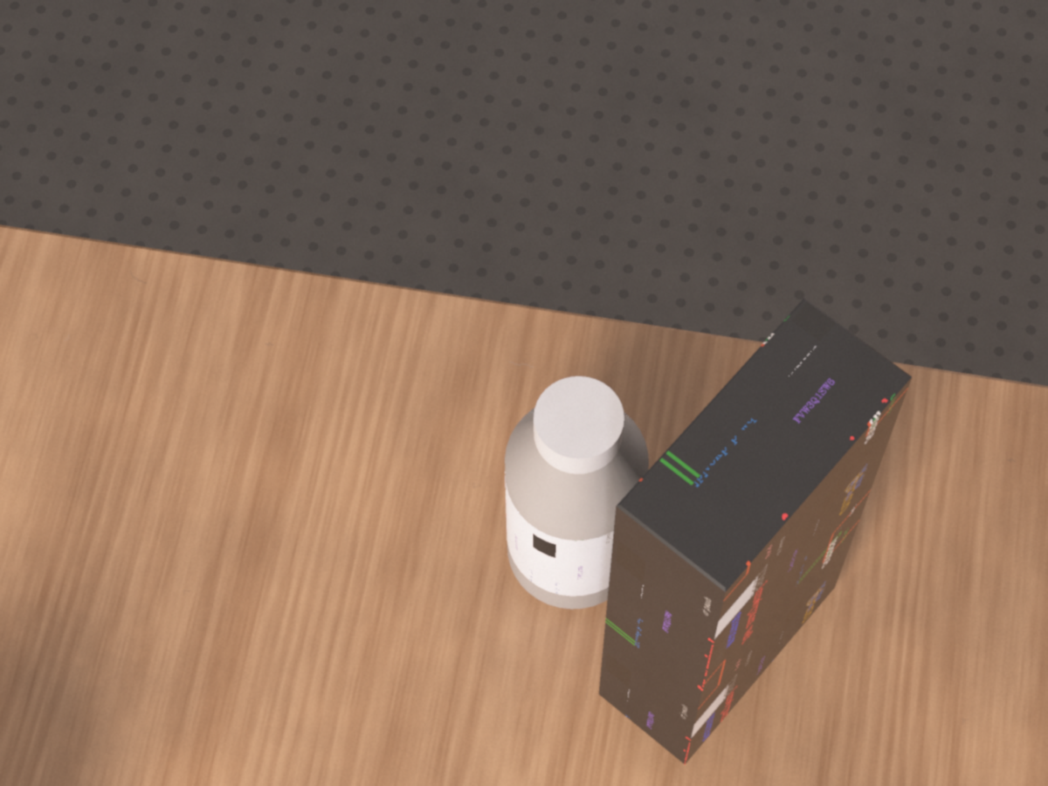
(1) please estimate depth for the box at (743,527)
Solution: Roughly 65.0cm.
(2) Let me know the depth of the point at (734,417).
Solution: About 66.4cm.
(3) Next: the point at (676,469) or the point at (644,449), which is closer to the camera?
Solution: The point at (676,469) is closer to the camera.
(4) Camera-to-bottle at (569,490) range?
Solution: 75.2cm.
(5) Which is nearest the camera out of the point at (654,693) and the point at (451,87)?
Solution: Going with the point at (654,693).
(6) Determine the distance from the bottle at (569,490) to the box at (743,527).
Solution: Looks like 11.4cm.
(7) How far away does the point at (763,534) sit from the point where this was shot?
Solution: About 64.9cm from the camera.
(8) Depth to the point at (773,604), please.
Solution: Around 73.7cm.
